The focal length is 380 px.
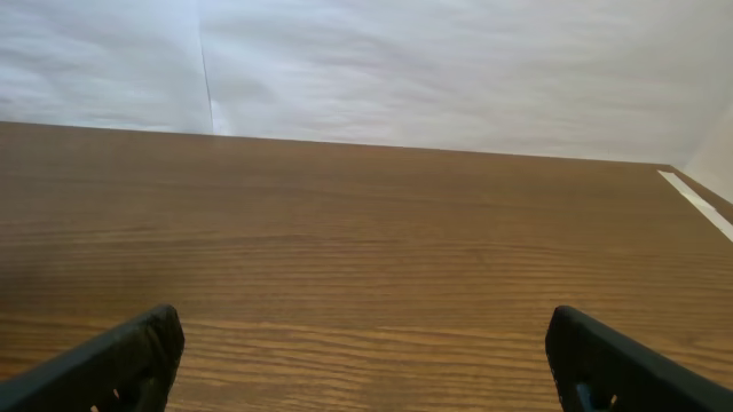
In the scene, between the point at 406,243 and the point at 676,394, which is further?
the point at 406,243

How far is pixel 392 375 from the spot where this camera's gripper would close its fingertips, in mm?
206

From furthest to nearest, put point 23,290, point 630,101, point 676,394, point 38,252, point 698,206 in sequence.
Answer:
point 630,101 > point 698,206 > point 38,252 > point 23,290 > point 676,394

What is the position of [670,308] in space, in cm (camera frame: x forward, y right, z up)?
(36.6, 30.0, -9.7)

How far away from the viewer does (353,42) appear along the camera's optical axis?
1.798 feet

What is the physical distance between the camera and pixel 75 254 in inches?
14.27

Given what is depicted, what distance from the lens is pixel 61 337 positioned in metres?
0.281

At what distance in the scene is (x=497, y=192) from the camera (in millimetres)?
537

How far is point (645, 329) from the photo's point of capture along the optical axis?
0.341 metres

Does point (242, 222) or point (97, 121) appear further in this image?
point (97, 121)

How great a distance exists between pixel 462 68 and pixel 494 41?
56mm

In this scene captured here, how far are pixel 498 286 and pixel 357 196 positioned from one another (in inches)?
8.33

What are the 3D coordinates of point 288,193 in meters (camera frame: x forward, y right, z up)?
(0.489, -0.100, 0.021)

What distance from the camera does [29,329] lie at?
0.288 meters

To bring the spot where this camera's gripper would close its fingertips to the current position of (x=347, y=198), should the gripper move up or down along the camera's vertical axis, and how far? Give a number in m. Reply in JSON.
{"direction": "up", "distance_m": 0.046}

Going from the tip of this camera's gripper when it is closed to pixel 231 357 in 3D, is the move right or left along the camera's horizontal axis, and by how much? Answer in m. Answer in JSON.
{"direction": "left", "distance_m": 0.101}

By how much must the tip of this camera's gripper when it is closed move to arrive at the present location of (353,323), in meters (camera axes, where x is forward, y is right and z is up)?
(0.222, -0.010, -0.067)

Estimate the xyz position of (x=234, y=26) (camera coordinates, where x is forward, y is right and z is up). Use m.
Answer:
(0.534, -0.187, 0.263)

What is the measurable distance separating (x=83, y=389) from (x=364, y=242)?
35.3cm

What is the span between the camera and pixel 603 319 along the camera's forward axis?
1.138 ft

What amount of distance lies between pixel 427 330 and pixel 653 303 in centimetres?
23.9

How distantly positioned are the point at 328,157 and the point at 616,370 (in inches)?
21.18

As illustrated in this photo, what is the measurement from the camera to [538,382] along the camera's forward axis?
11.29 inches

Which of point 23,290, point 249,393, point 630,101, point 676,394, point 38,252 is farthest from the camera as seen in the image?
point 630,101

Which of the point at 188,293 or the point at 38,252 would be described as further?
the point at 38,252

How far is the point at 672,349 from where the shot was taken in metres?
0.323

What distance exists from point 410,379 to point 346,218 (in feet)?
0.713
